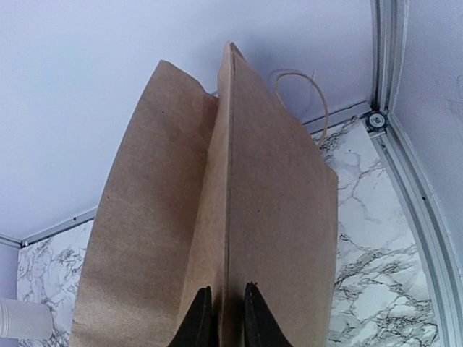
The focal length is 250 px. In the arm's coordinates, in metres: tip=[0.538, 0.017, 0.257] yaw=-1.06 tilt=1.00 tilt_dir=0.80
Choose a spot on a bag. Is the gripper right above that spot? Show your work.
Bag: pixel (192, 177)
Going straight down, the gripper lands at: (228, 297)
Error right in the picture ~ -0.038 m
Error up in the picture ~ 0.077 m
Picture right, in the arm's axes = (cos(yaw), sin(yaw)) = (cos(-1.06), sin(-1.06)) = (0.489, -0.872)
Picture up, in the arm's axes = (-sin(yaw), cos(yaw)) = (0.872, 0.489)
Move = error right * picture right + error up * picture up = -0.038 * (0.489, -0.872) + 0.077 * (0.872, 0.489) = (0.049, 0.071) m
Goal = tip + move = (0.538, 0.017) + (0.049, 0.071) = (0.587, 0.088) m
Length of the move = sqrt(0.049**2 + 0.071**2) = 0.086 m
Lined up (within 0.02 m)? 0.086 >= 0.02, so no
